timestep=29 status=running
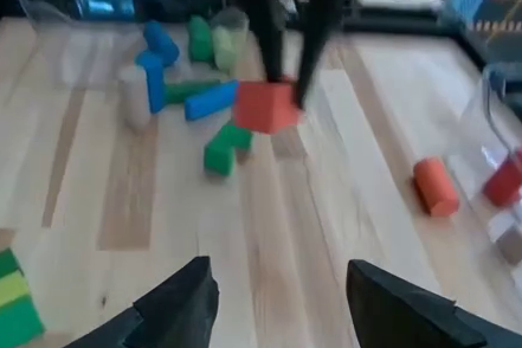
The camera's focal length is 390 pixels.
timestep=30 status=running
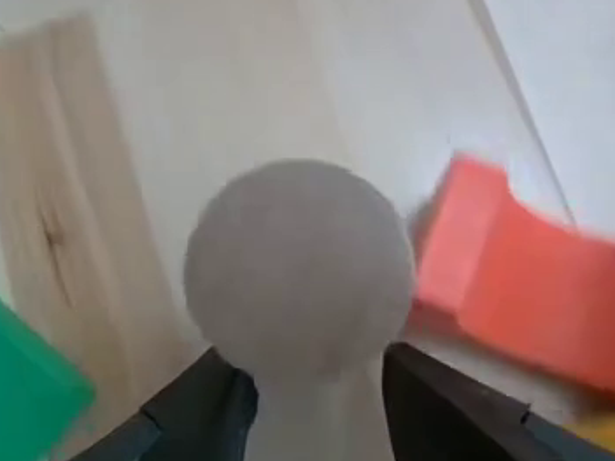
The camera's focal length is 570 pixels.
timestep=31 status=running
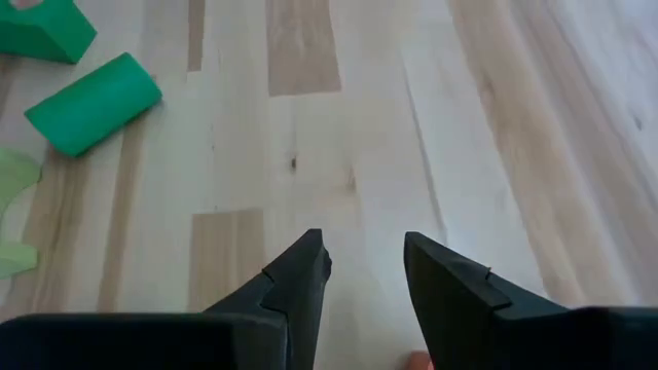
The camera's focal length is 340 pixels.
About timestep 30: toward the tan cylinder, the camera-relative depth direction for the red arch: closer
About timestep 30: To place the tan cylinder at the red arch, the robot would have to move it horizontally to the right in the image.
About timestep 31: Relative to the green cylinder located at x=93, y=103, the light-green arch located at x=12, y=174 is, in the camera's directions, 3.8 cm left, 3.8 cm down and 0.5 cm back.
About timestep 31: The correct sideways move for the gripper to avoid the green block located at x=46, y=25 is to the right.
